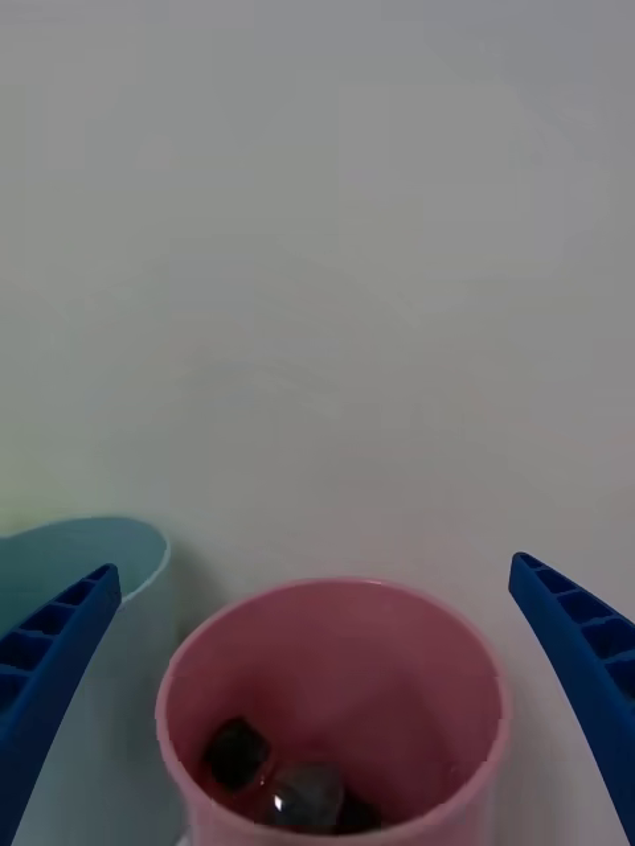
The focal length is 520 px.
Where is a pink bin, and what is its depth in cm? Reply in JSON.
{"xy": [331, 701], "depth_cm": 33.3}
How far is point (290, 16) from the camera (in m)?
0.282
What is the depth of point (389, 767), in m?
0.329
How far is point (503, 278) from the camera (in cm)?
26.7
